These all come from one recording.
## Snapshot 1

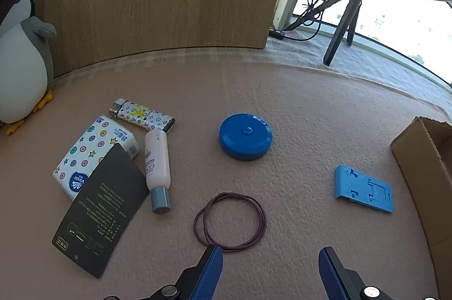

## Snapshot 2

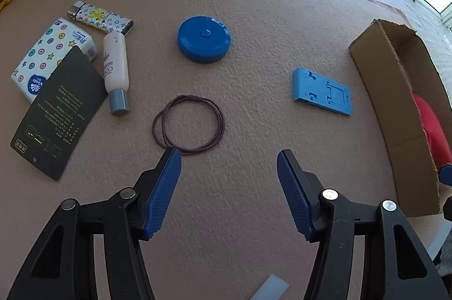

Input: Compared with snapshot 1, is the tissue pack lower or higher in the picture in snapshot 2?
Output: higher
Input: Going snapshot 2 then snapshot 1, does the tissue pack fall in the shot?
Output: yes
